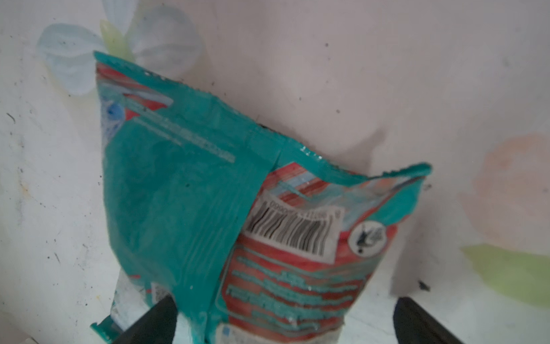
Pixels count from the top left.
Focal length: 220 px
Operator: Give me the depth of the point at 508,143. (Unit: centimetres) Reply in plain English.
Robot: The camera is 7 cm from the point at 508,143.
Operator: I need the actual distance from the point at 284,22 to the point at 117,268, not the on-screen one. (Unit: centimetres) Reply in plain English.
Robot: About 19 cm.
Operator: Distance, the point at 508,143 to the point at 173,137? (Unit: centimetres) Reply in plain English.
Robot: It's about 12 cm.
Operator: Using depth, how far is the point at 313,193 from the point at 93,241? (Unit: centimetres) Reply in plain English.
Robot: Somewhere around 18 cm.
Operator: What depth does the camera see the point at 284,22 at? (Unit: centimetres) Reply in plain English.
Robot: Close to 9 cm.
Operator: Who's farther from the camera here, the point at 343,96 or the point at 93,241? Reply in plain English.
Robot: Farther: the point at 93,241
